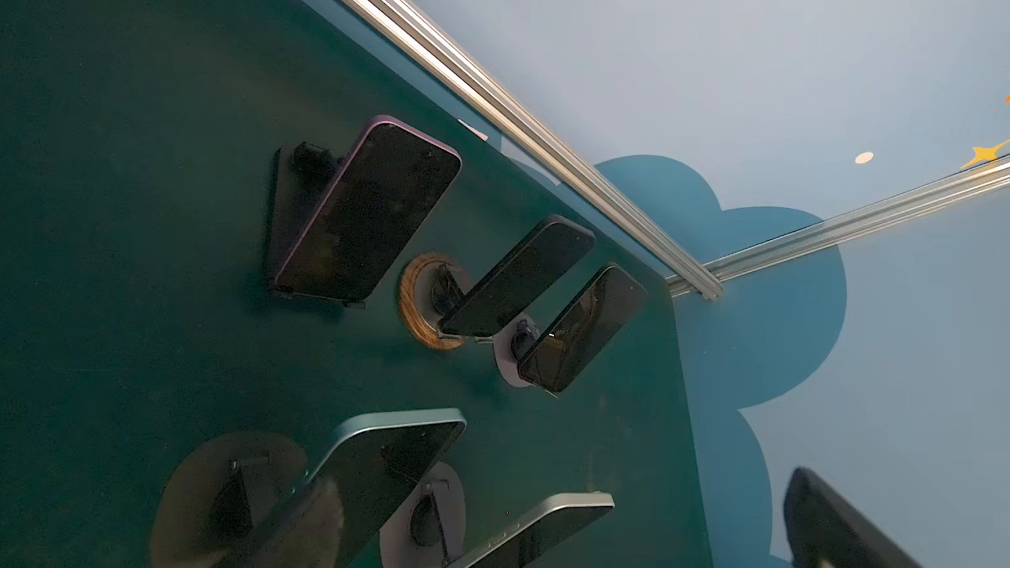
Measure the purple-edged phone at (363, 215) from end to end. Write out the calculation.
Physical size ≈ 14.6 cm
Edges: (306, 295), (423, 133)
Apparent size = sqrt((423 - 306)^2 + (295 - 133)^2) = 200 px
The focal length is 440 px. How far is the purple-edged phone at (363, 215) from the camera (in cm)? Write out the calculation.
Distance = focal length * physical size / apparent size = 440 * 14.6 / 200 = 32.1 cm
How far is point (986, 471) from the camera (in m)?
0.607
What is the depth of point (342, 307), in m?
0.365
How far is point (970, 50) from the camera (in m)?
0.525
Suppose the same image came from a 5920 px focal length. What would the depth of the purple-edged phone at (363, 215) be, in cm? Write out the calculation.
Distance = focal length * physical size / apparent size = 5920 * 14.6 / 200 = 432.2 cm
